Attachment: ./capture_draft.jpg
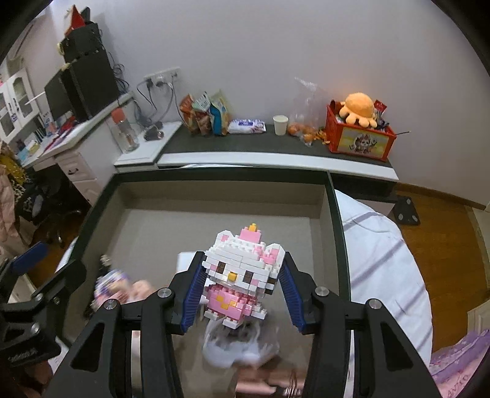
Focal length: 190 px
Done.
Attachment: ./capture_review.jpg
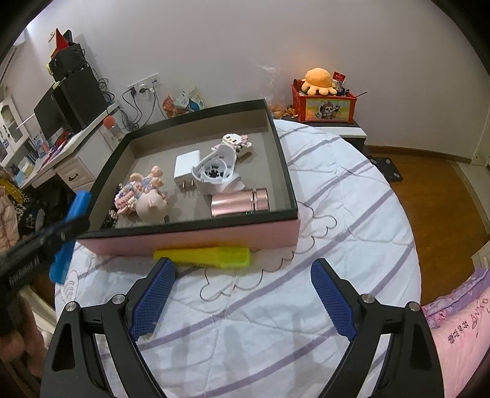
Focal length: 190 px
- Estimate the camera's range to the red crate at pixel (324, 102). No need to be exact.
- Approximately 0.77m.
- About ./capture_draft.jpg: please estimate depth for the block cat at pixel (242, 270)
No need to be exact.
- Depth: 0.10m.
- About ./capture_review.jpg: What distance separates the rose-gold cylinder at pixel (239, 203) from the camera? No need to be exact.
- The camera is 0.17m from the rose-gold cylinder at pixel (239, 203).
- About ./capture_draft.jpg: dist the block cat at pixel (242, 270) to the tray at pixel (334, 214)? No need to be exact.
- Around 0.11m.
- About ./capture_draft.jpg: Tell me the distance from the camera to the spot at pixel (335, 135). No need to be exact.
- The depth is 0.71m.
